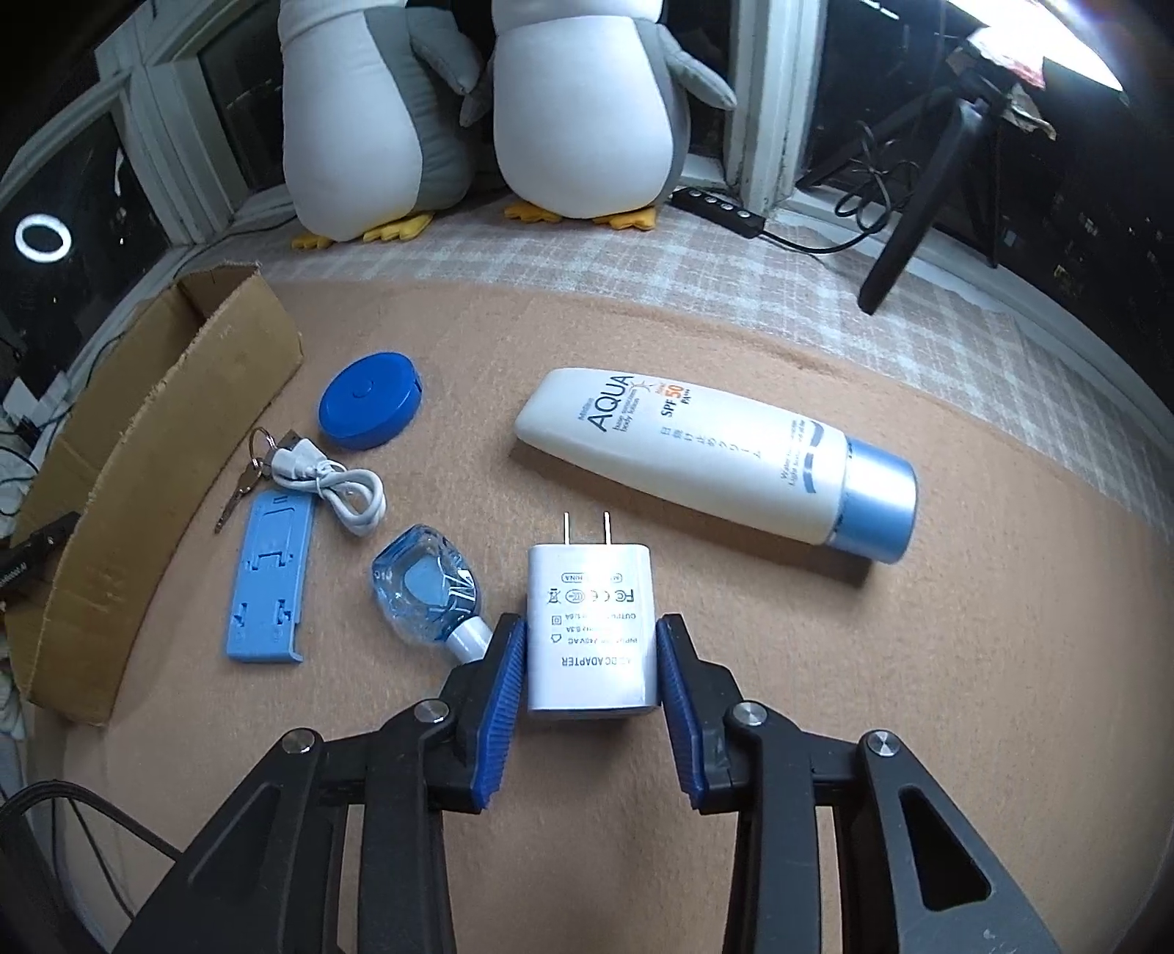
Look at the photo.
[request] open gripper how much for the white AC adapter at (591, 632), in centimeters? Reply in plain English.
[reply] The white AC adapter at (591, 632) has a width of 3.4 cm.
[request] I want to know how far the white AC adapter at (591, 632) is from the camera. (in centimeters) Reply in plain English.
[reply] From the lens, the white AC adapter at (591, 632) is about 11.3 cm away.
